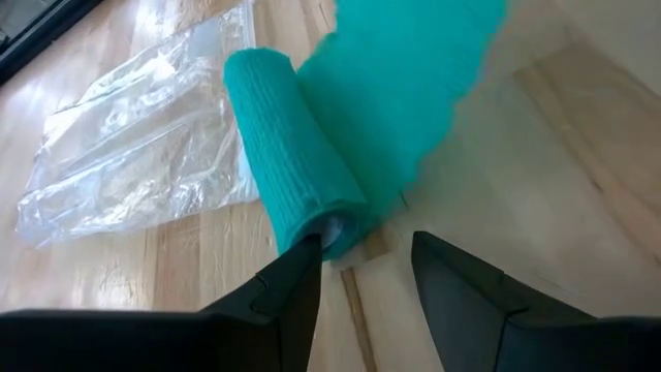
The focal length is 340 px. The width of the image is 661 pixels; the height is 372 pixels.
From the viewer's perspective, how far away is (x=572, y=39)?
4.79 inches

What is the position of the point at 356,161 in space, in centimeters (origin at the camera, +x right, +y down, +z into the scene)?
(1.0, -1.1, 13.7)

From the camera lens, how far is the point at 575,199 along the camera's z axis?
0.100 meters

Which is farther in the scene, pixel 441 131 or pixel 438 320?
pixel 441 131

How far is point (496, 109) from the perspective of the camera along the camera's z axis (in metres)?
0.124

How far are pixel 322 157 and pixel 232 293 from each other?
64 millimetres

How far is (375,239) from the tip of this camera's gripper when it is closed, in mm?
16

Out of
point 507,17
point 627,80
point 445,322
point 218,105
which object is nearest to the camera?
point 445,322

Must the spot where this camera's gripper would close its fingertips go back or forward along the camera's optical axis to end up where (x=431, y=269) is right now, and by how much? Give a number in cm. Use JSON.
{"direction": "back", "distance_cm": 2.3}

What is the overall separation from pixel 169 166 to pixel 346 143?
12.1cm

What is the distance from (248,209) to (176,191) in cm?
5.8

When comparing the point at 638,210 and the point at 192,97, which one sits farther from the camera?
the point at 192,97

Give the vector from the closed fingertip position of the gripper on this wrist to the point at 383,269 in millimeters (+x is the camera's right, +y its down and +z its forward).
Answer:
(8, 9, 9)

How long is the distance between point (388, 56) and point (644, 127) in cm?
9.8

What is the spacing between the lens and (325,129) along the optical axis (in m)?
0.145

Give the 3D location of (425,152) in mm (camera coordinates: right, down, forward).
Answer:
(35, -14, 128)

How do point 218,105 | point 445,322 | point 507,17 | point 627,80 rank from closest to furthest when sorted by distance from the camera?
point 445,322 → point 627,80 → point 507,17 → point 218,105

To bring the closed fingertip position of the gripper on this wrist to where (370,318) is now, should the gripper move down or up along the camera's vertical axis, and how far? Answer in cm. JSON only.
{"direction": "down", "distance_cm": 2.5}

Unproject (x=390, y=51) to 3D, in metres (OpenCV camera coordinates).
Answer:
(0.027, -0.064, 0.156)

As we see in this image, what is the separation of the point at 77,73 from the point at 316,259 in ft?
1.293

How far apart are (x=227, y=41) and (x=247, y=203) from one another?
0.439 ft

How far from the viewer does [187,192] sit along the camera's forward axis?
0.184 metres

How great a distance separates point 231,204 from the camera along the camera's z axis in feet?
0.543

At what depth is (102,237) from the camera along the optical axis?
204 mm

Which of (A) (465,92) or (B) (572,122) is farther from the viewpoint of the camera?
(A) (465,92)

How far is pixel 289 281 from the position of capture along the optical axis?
0.228 ft

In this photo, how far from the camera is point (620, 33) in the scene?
115mm
